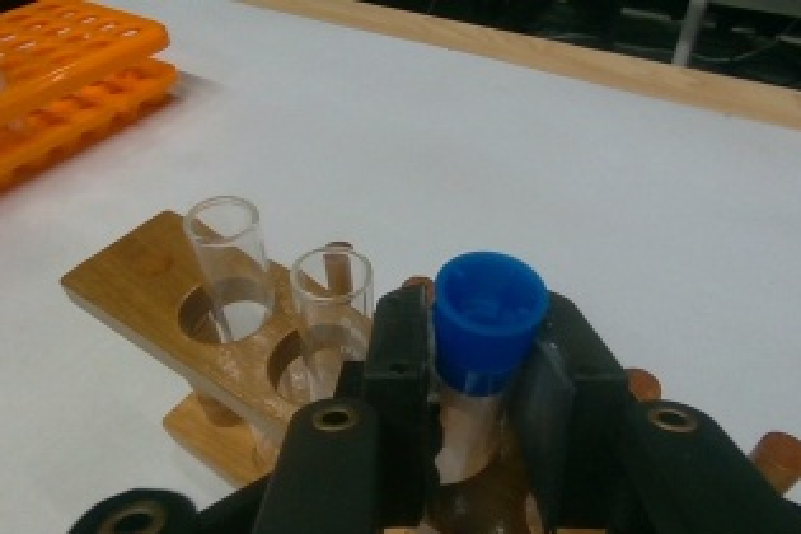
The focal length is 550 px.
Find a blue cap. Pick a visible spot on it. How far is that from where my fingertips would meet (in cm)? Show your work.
Where the fingertips would meet: pixel (459, 336), depth ~ 11.2 cm
Blue cap: pixel (489, 308), depth ~ 8.8 cm
Forward = object depth - fingertip depth = 8.8 - 11.2 = -2.4 cm
Right of the fingertips ~ 0.3 cm
Down from the fingertips ~ -0.6 cm
Total distance = sqrt(forward**2 + right**2 + down**2) = sqrt((-2.4)**2 + 0.3**2 + (-0.6)**2) = 2.5 cm
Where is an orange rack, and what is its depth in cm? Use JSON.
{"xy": [69, 47], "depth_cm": 33.7}
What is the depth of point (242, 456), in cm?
18.1
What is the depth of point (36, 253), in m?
0.279
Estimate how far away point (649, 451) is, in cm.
6.3
